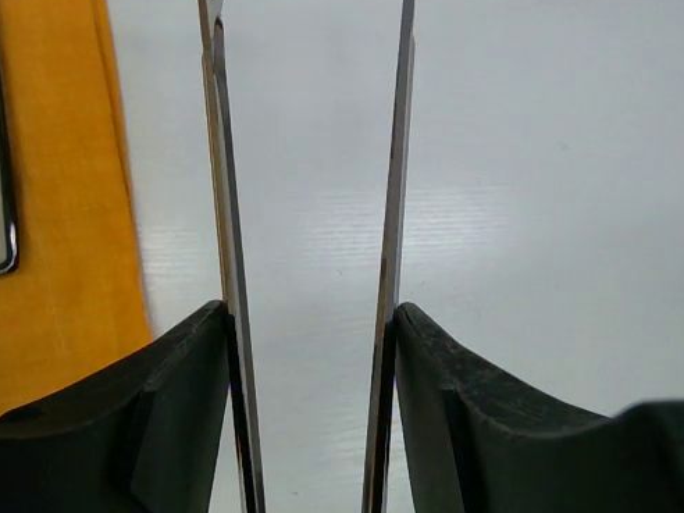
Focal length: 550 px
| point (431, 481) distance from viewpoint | 10.9 cm |
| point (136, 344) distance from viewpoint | 27.6 cm |
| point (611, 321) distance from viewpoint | 34.5 cm |
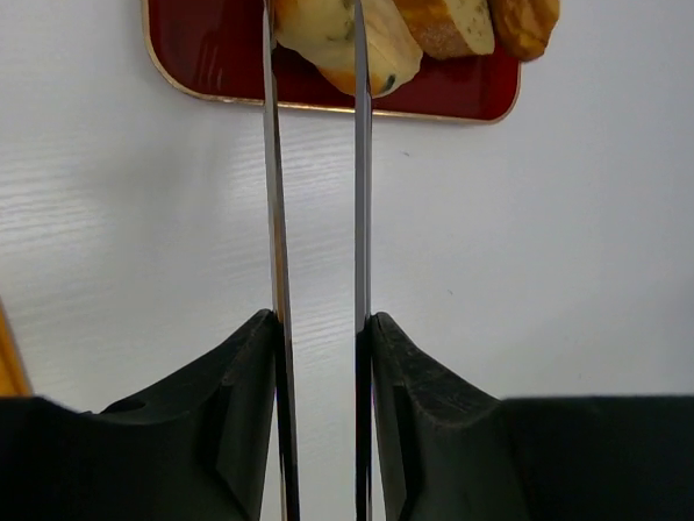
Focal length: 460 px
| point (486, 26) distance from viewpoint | 26.5 cm |
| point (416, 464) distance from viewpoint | 6.0 cm |
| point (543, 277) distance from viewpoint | 37.2 cm |
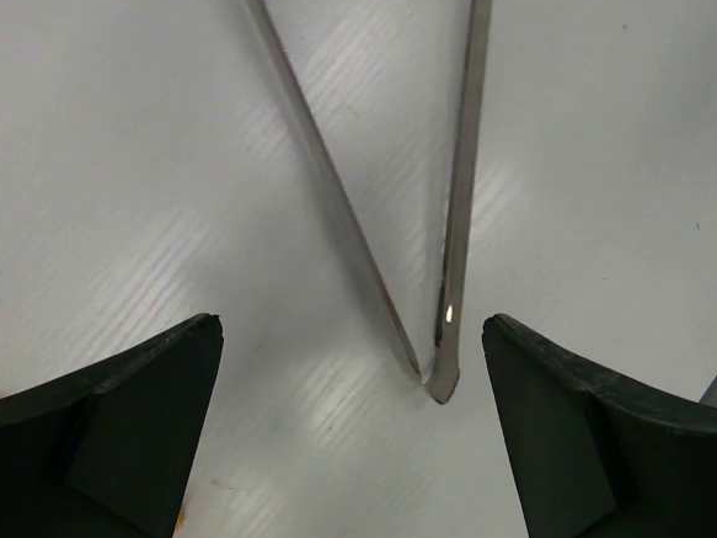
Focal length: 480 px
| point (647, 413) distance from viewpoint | 6.9 cm |
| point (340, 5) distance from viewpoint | 21.4 cm |
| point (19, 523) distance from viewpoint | 6.9 cm |
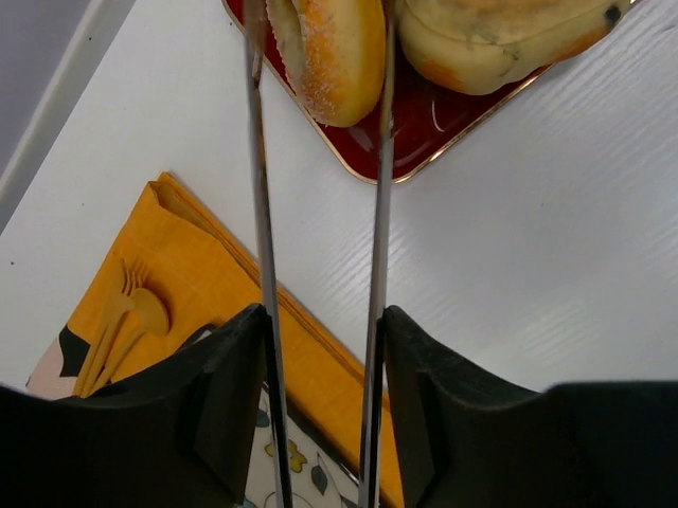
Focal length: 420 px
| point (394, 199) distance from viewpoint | 24.8 cm |
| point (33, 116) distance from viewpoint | 33.9 cm |
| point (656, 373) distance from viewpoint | 22.4 cm |
